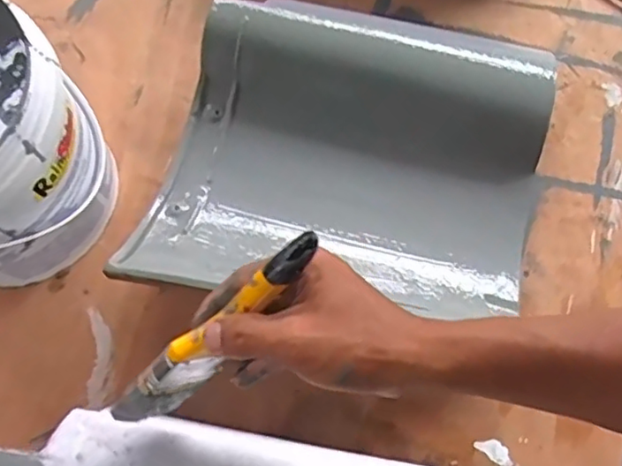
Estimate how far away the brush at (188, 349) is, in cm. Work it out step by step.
Opposite edges: (126, 421), (315, 233)
Physical size parallel to the image plane ≈ 16.4 cm
Size in the image = √((315 − 126)² + (421 − 233)²) = 267 px
Focal length ≈ 610 px
Distance from the camera = focal length × physical size ÷ size in the image = 610 × 16.4 ÷ 267 = 37.5 cm
